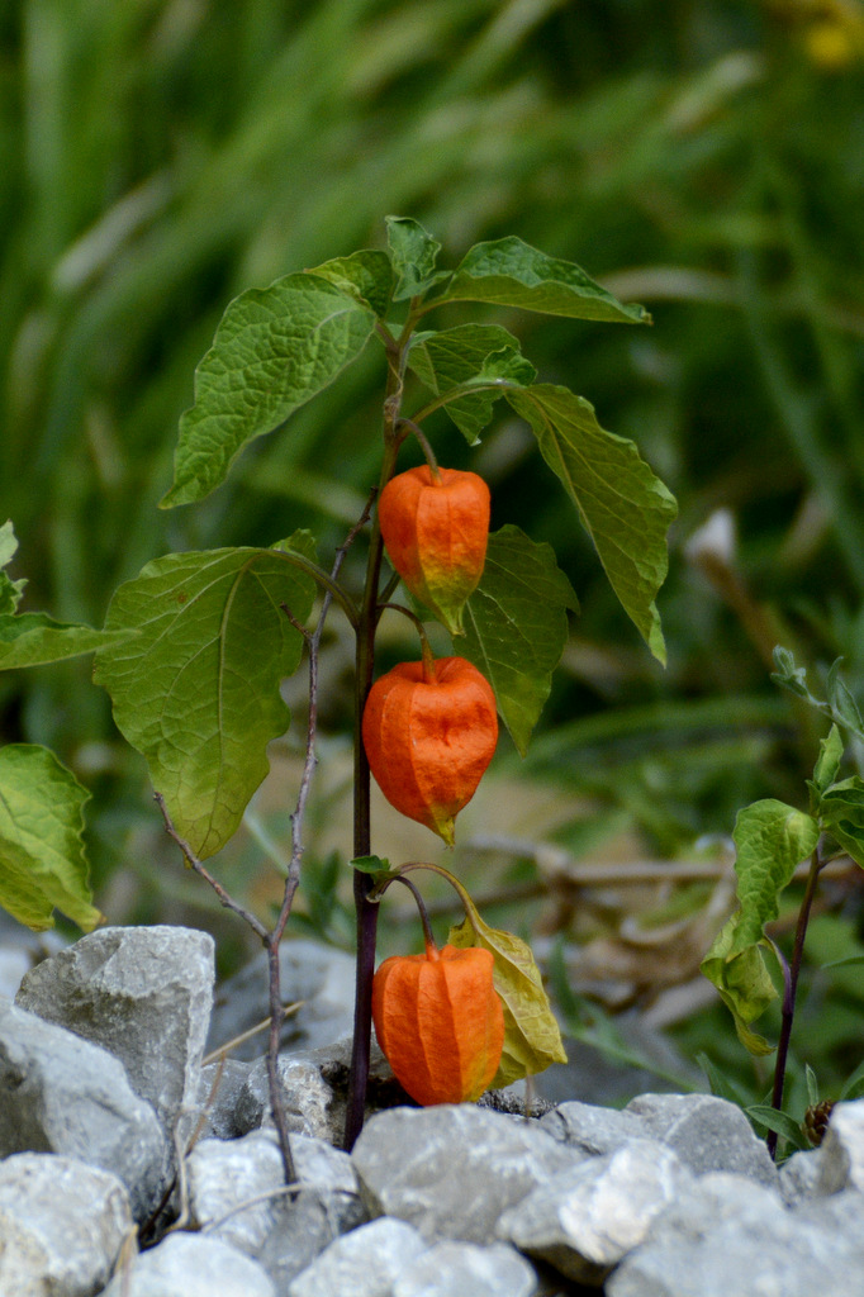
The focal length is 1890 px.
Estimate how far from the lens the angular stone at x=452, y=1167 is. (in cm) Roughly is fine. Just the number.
52
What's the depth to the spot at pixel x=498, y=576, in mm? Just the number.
611
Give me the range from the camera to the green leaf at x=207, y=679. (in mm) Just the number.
595
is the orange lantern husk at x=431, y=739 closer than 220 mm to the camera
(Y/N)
N
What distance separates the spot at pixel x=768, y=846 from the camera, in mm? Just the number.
558
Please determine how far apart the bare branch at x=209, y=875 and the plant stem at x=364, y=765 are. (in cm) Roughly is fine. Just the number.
6
